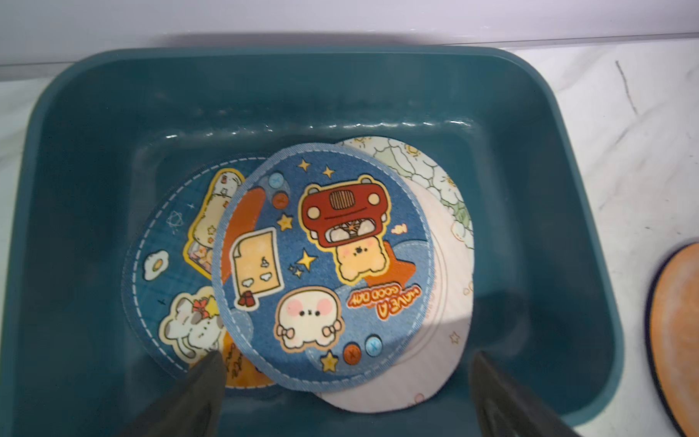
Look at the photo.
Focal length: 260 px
What's the z-distance of pixel (86,14) from the camera?
A: 12 cm
B: 7 cm
C: 4 cm
D: 21 cm
D

How far would I have to move to get from pixel (48,409) to pixel (528,323) in a straight line?
A: 22 cm
B: 15 cm
C: 32 cm
C

How far away from the viewer does pixel (609,157) sit?
A: 15 cm
B: 103 cm
C: 28 cm
D: 54 cm
C

How much extra depth does pixel (528,323) have over pixel (48,409)?
A: 19 cm
B: 9 cm
B

What's the camera's distance to pixel (536,11)?
A: 28 cm
B: 79 cm
C: 47 cm
D: 17 cm
A

Say the depth of pixel (209,341).
A: 2 cm
B: 19 cm
C: 9 cm
D: 4 cm
B

Pixel (430,385) — depth?
A: 19 cm
B: 93 cm
C: 9 cm
D: 42 cm
A

